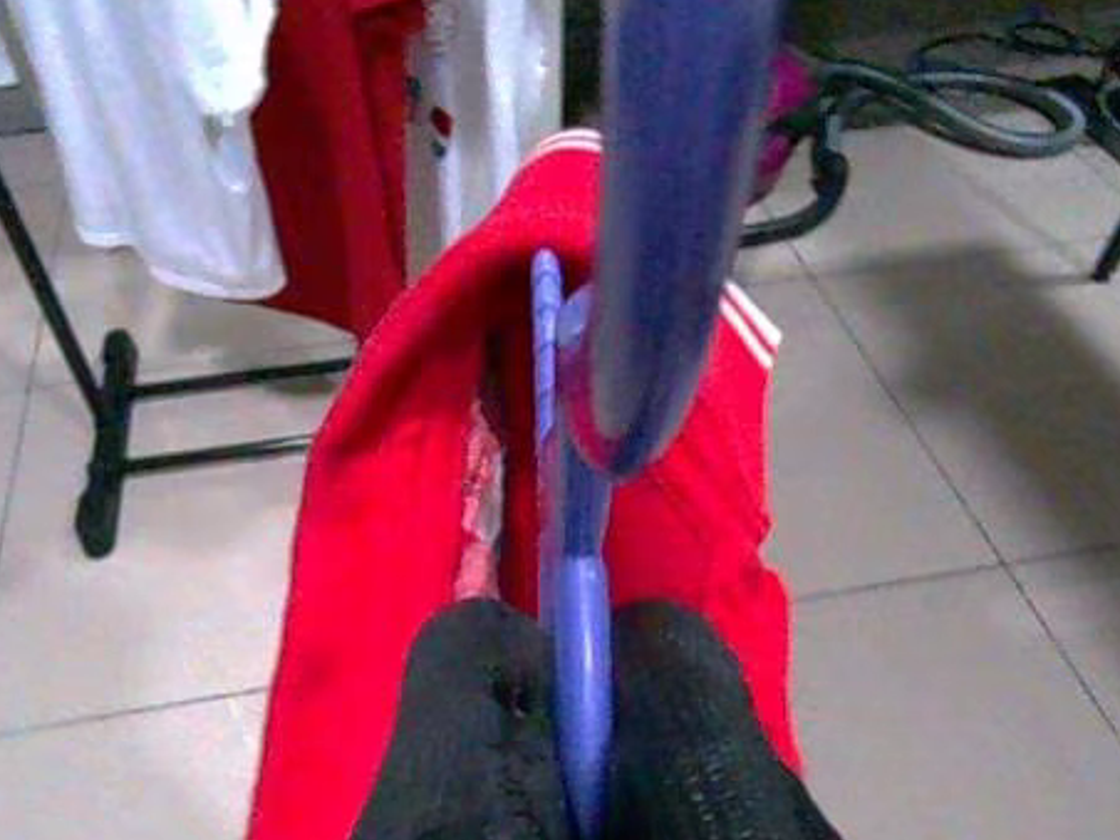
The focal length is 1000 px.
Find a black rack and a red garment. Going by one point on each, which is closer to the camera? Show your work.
Black rack: pixel (112, 397), depth ≈ 119.3 cm
Red garment: pixel (333, 112), depth ≈ 81.1 cm
Comparison: 81.1 < 119.3
Closer to the camera: red garment
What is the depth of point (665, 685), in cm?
7.3
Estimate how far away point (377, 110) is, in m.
0.826
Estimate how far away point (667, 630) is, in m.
0.080
